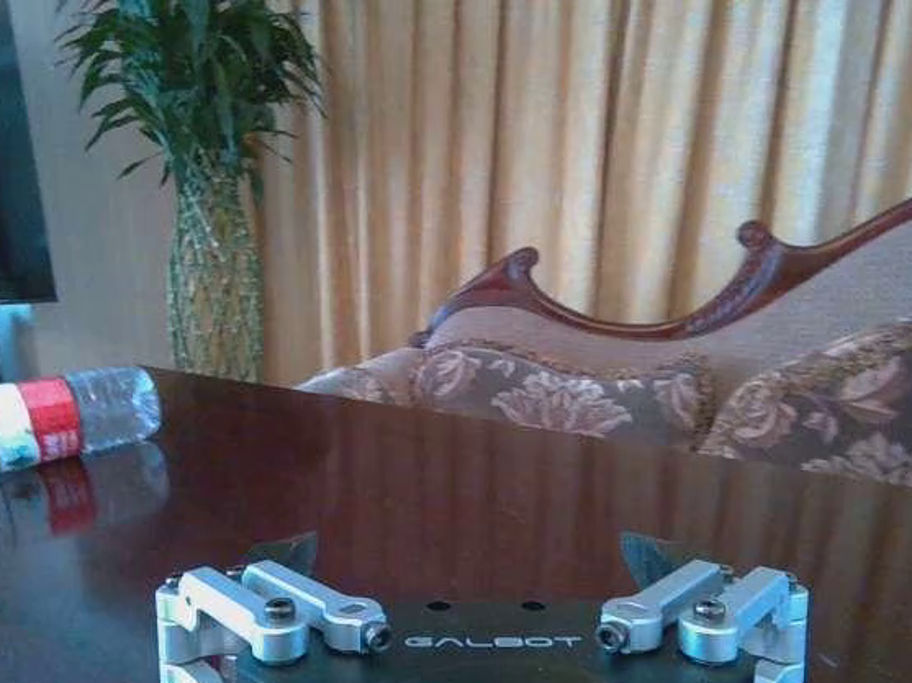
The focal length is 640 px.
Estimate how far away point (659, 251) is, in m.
2.087
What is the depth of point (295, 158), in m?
2.586
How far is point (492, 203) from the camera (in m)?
2.305
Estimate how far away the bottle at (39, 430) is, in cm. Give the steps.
Physical size ≈ 6.0 cm
Edge pixels: (31, 380), (44, 461)
Apparent size = √((44 − 31)² + (461 − 380)²) = 82 px
Distance from the camera = focal length × physical size / apparent size = 640 × 6.0 / 82 = 46.8 cm
